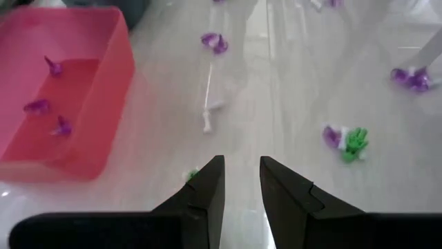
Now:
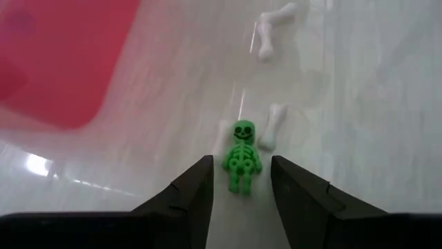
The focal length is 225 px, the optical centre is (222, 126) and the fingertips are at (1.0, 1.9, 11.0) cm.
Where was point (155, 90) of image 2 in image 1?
[142, 153]
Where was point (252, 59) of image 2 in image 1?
[200, 133]
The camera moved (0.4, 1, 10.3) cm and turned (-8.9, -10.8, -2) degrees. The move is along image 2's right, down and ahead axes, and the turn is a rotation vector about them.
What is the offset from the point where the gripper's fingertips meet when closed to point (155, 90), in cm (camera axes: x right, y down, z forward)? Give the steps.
Match in image 1: (142, 153)
Lens distortion: small
With the camera's turn undone = (142, 153) rotated by (8.9, 10.8, 2) degrees = (187, 115)
Parallax in x = 187 - 155 = 32 px
Pixels from centre = 187 - 222 = -35 px
Depth = (focal length × move right - pixels from centre × move ahead) / parallax = (225 × 0.4 - (-35) × 10.3) / 32 = (90 - (-360.5)) / 32 = 450.5 / 32 = 14.1 cm
Right of the camera = (x - centre x) × depth / focal length = (155 - 222) × 14.1 / 225 = -4.2 cm
Down from the camera = (y - centre y) × depth / focal length = (90 - 126) × 14.1 / 225 = -2.3 cm
From the fingertips = (right, down, depth) - fingertips = (-4.2, -2.3, 14.1) - (1.0, 1.9, 11.0) = (-5.2, -4.2, 3.1) cm
Between the fingers? no
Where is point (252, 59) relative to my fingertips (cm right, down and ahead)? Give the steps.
Match in image 1: (200, 133)
Lens distortion: small
With the camera's turn undone = (200, 133) rotated by (8.9, 10.8, 2) degrees = (243, 98)
Parallax in y = 98 - 59 = 39 px
Pixels from centre = 98 - 126 = -28 px
Depth = (focal length × move down - pixels from centre × move ahead) / parallax = (225 × 1 - (-28) × 10.3) / 39 = (225 - (-288.4)) / 39 = 513.4 / 39 = 13.2 cm
Right of the camera = (x - centre x) × depth / focal length = (252 - 222) × 13.2 / 225 = 1.8 cm
Down from the camera = (y - centre y) × depth / focal length = (59 - 126) × 13.2 / 225 = -3.9 cm
From the fingertips = (right, down, depth) - fingertips = (1.8, -3.9, 13.2) - (1.0, 1.9, 11.0) = (0.8, -5.8, 2.2) cm
Between the fingers? no
